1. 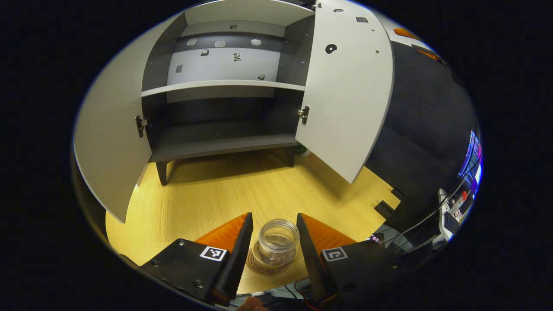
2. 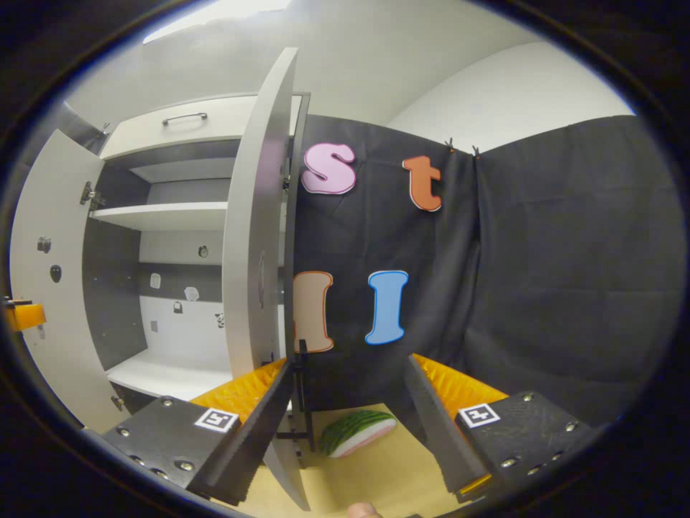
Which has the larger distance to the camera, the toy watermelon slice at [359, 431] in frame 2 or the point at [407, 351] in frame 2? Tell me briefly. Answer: My answer is the point at [407, 351] in frame 2.
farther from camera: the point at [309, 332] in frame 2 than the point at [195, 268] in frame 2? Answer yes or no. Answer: Yes.
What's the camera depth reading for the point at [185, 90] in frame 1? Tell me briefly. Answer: It's roughly 39.6 cm from the lens.
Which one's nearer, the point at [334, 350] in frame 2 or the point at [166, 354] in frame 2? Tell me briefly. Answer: The point at [166, 354] in frame 2 is closest.
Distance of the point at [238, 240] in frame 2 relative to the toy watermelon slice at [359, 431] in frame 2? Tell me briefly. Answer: Looks like 71.9 cm.
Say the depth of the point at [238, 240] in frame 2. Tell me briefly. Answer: Close to 12.5 cm.
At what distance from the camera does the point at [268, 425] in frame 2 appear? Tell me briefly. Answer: That's 7.9 cm.
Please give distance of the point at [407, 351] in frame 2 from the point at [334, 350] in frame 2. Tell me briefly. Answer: Looks like 29.8 cm.
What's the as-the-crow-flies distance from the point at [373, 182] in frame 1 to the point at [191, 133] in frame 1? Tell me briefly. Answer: That's roughly 68.7 cm.
